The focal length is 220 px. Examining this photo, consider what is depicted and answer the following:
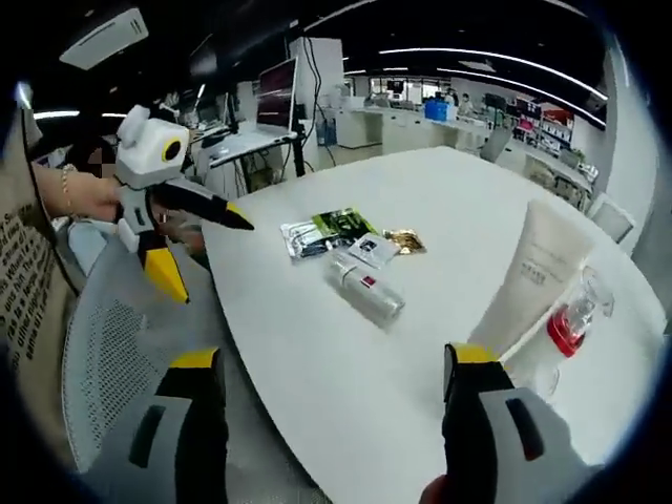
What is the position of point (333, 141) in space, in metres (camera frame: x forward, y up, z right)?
(3.635, 1.994, -0.008)

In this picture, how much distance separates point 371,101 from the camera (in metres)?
3.414

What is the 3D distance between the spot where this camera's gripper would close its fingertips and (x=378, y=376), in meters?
0.107

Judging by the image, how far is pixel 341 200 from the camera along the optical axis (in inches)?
19.69

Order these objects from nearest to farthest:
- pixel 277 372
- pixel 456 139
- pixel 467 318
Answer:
1. pixel 277 372
2. pixel 467 318
3. pixel 456 139

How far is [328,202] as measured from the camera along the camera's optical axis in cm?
49.3

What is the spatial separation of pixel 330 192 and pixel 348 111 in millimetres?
3308

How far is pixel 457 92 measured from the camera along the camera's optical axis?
3597 mm

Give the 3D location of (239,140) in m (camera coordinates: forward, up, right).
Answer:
(0.629, 0.377, -0.316)

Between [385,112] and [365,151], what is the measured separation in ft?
2.804

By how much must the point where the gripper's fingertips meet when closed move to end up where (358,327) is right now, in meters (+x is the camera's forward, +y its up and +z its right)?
(0.121, -0.033, 0.018)

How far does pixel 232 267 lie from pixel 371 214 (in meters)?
0.283

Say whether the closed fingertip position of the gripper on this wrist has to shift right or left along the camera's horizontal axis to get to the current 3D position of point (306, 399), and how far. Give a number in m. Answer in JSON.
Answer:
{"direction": "left", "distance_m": 0.039}

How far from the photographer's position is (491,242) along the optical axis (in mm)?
355

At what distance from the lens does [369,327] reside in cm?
24.8

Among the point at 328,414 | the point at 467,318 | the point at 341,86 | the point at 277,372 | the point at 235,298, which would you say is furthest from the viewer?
the point at 341,86

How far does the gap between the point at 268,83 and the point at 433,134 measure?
2.200m

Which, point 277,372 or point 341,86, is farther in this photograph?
point 341,86

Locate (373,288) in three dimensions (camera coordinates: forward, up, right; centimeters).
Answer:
(25.8, -4.3, 4.7)

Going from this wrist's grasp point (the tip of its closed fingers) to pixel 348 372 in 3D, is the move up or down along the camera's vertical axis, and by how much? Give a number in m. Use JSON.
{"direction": "down", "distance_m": 0.069}

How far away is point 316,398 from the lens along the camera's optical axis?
184 mm

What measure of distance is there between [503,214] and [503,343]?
17.32 inches

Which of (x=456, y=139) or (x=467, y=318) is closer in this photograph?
(x=467, y=318)

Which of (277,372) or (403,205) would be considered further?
(403,205)

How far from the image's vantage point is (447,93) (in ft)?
12.317

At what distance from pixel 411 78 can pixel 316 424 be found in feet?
19.632

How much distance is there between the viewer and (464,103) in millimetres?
3616
